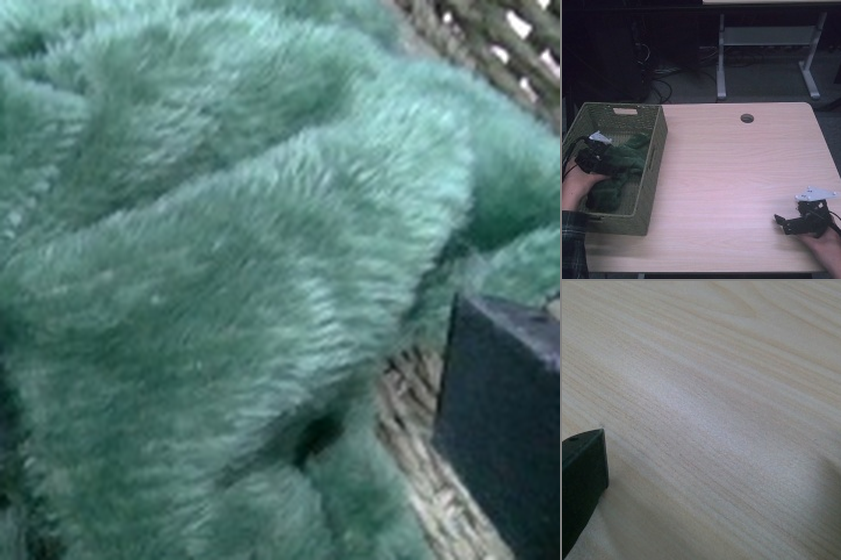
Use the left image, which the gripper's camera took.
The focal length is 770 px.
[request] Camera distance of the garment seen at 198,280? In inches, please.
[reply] 3.9 in.
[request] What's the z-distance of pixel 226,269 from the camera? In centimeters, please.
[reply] 10.3 cm.
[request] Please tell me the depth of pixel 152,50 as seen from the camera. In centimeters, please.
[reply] 9.8 cm.
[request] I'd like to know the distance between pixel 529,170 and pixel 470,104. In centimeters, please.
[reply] 1.2 cm.
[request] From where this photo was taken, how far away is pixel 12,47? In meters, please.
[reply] 0.111 m.
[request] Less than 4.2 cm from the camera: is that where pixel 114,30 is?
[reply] No.
